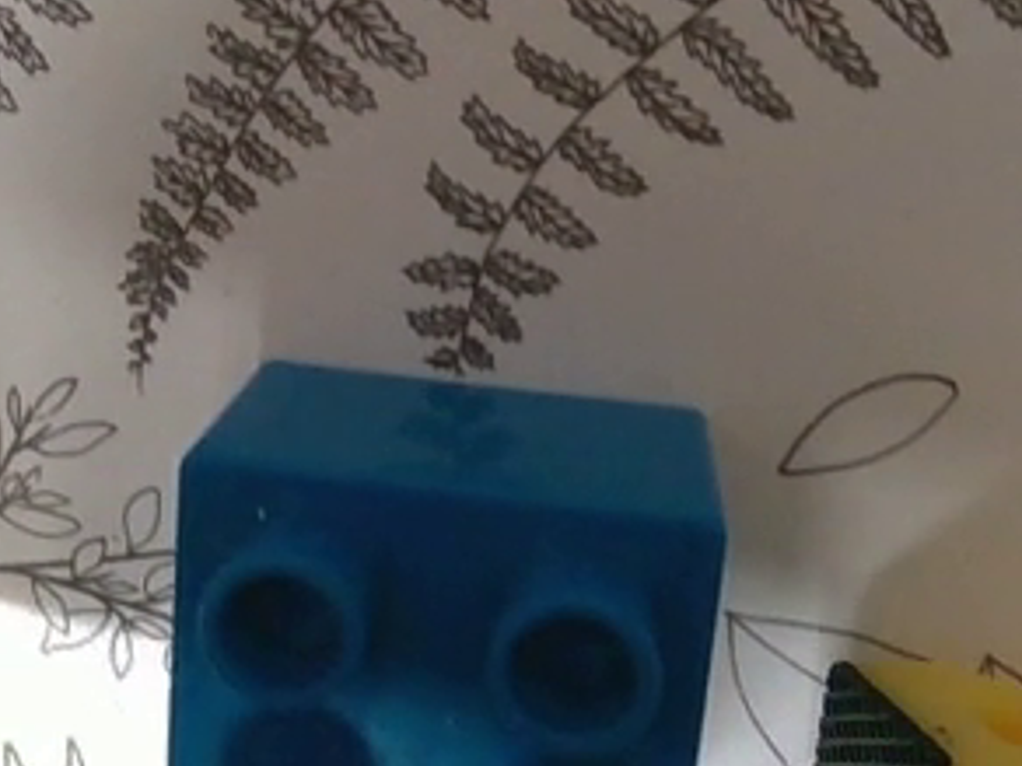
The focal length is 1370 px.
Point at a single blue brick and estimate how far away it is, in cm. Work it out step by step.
Location: (442, 669)
Edge pixels: (172, 655), (701, 717)
Apparent size = √((701 - 172)² + (717 - 655)²) = 533 px
Actual size ≈ 3.1 cm
Depth = focal length · actual size / apparent size = 1370 · 3.1 / 533 = 8.0 cm
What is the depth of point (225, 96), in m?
0.095
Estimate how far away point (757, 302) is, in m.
0.091
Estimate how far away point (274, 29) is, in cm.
9.3
